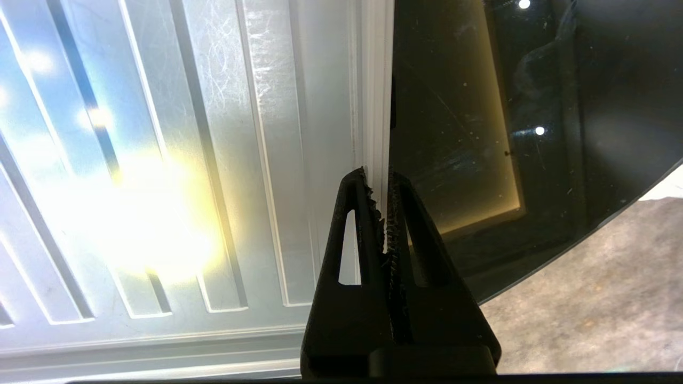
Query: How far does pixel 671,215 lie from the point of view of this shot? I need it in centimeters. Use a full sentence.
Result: Relative to the camera, pixel 671,215 sits at a depth of 70.2 cm.
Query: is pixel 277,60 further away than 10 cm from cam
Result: yes
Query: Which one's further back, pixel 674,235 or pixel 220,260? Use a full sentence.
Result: Checking pixel 674,235 against pixel 220,260, the farther from the camera turns out to be pixel 674,235.
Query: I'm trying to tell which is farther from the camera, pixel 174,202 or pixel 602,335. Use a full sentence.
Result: Of pixel 174,202 and pixel 602,335, the more distant from the viewpoint is pixel 602,335.
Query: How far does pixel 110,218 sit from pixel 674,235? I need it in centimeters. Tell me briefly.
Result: Straight-line distance, pixel 674,235 to pixel 110,218: 100.1 cm.
